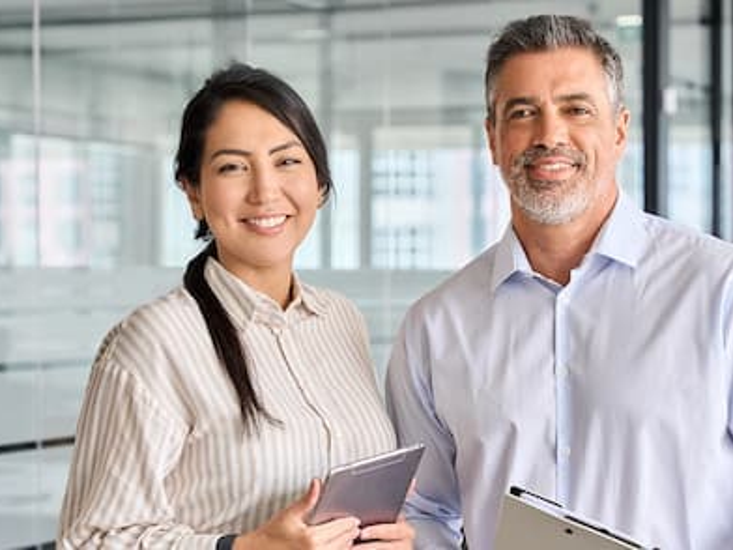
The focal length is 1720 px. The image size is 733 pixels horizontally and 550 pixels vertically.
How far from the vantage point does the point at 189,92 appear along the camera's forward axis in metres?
4.74

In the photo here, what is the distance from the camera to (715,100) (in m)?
8.18

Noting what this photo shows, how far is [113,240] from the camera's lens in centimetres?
444

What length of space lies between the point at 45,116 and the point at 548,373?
2.07m

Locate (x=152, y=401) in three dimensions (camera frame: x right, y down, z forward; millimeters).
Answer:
(-271, 160, 2186)

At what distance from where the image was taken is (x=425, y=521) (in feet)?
8.47

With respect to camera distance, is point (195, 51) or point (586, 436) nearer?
point (586, 436)

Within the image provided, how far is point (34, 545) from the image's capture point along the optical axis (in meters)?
4.18

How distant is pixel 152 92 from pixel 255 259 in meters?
2.33

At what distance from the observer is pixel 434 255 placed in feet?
20.6

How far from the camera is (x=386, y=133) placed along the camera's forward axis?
597 cm

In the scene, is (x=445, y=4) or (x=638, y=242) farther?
(x=445, y=4)

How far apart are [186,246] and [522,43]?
2471 millimetres

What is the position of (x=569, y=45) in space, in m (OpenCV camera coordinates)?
(0.28, -0.32, 2.36)

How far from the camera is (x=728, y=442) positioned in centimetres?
237

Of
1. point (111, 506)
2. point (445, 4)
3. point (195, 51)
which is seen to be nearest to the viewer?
point (111, 506)

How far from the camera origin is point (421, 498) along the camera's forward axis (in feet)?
8.49

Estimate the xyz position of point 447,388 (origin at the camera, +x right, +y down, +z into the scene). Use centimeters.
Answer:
(12, 16, 249)

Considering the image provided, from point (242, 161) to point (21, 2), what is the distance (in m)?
1.94

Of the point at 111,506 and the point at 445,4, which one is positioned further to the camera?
the point at 445,4

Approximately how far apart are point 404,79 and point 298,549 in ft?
13.6

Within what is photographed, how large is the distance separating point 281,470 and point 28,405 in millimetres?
1953

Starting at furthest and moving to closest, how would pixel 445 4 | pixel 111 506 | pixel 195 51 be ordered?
1. pixel 445 4
2. pixel 195 51
3. pixel 111 506
